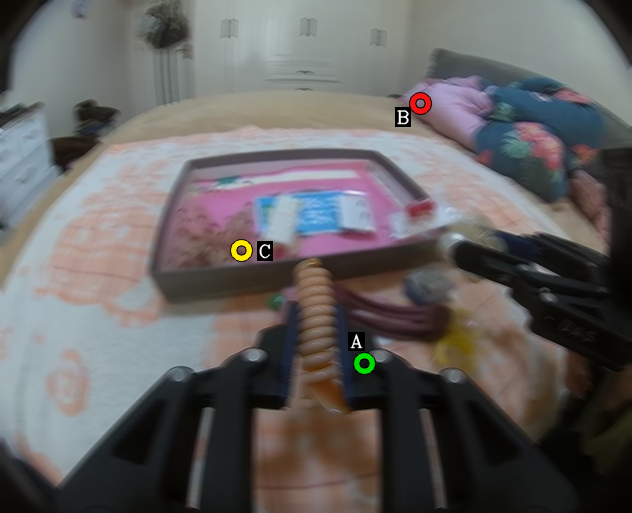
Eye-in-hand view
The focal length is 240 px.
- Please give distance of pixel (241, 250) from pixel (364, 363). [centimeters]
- Approximately 15 cm.
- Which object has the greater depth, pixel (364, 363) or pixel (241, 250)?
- Pixel (241, 250).
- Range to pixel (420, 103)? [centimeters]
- Approximately 86 cm.
